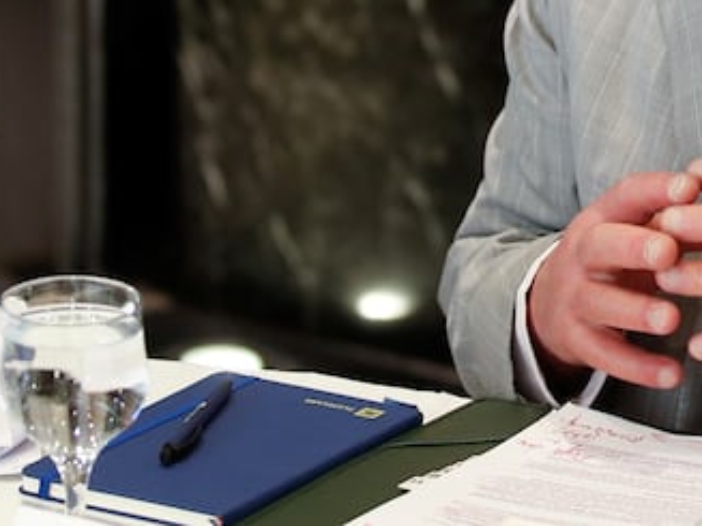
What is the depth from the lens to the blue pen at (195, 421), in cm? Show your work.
Edges: (233, 379), (160, 465)
Physical size parallel to the image plane: about 6.0 cm
Size in the image = sqrt((233 - 160)^2 + (465 - 379)^2) = 113 px
Focal length: about 7040 px
Depth = focal length * physical size / size in the image = 7040 * 6.0 / 113 = 373.8 cm
